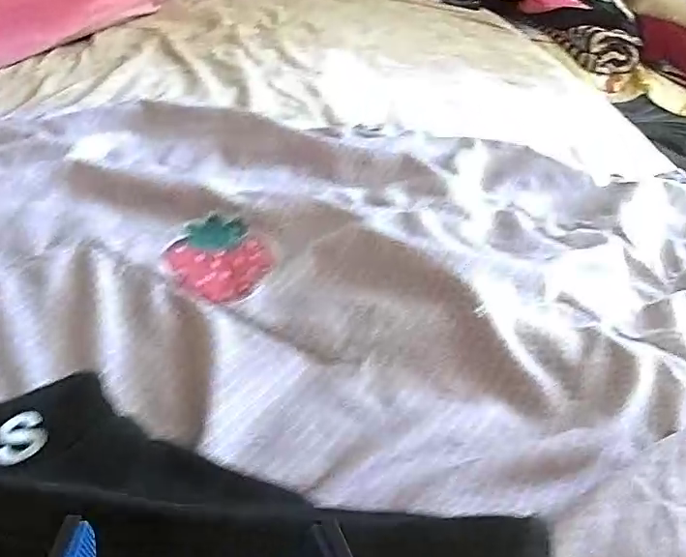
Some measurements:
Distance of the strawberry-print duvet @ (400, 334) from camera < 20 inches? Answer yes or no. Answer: yes
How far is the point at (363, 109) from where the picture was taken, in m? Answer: 0.581 meters from the camera.
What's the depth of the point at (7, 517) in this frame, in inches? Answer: 5.6 inches or so.
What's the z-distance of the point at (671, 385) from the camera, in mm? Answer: 260 millimeters or so.
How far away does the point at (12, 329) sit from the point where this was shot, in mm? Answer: Roughly 237 millimeters.
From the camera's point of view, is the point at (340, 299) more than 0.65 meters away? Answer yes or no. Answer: no
